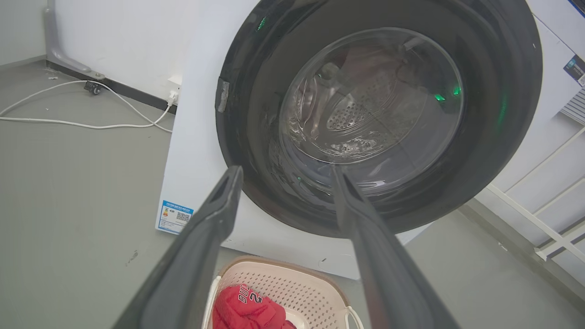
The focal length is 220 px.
Pixel (x=78, y=309) or pixel (x=503, y=260): which one is farther away from the camera?

Pixel (x=503, y=260)

I want the one farther from the camera, pixel (x=274, y=115) or pixel (x=269, y=260).

Pixel (x=269, y=260)

How long would a straight line from pixel (x=78, y=309) to pixel (x=503, y=260) be, in centimetres?

Approx. 181 cm

How far is pixel (x=269, y=260) located from pixel (x=510, y=14), in centimetres?

Approx. 57 cm

what is distance of pixel (x=510, y=14) to the camera
Give it in centimetres.

Approx. 28 cm

